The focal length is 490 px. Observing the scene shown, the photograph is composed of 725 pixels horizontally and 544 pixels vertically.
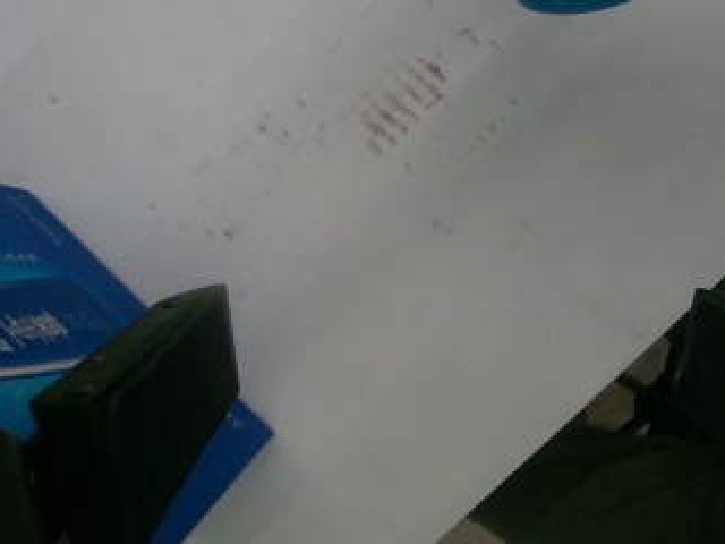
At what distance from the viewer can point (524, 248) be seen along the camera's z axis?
33.0 centimetres

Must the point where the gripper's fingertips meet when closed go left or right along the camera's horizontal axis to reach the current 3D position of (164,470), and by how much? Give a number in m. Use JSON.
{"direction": "left", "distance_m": 0.049}

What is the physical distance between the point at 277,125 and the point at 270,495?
26.1 cm

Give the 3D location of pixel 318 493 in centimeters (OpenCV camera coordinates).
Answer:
(-3.1, 15.7, 35.2)

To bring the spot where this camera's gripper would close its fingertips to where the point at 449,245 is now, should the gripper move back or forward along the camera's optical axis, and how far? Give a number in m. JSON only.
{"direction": "forward", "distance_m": 0.224}

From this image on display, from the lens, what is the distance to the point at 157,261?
0.359 m

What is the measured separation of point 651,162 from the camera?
319 mm

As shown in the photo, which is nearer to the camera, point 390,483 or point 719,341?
point 719,341

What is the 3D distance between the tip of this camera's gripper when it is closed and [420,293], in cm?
22.8

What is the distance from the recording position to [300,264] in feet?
1.141

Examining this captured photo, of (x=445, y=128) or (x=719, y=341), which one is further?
(x=445, y=128)

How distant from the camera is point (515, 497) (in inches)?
18.35

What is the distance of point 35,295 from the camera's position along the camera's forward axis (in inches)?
10.91

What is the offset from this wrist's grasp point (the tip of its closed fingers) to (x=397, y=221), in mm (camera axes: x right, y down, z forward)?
(5, -43, 227)

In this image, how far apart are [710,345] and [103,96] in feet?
1.291

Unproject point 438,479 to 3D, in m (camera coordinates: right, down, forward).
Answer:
(0.054, 0.146, 0.343)

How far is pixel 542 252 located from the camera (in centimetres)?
32.9

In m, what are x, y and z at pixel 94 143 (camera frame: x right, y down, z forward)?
(-0.187, -0.090, 0.362)

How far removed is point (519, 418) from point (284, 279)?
0.191 meters

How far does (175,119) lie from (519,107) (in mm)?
239

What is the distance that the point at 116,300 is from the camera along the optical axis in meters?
0.337

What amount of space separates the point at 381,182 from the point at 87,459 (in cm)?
29.3

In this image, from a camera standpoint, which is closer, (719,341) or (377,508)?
(719,341)

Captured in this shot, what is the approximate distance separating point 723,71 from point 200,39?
0.360 m

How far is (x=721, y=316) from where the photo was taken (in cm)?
7.8
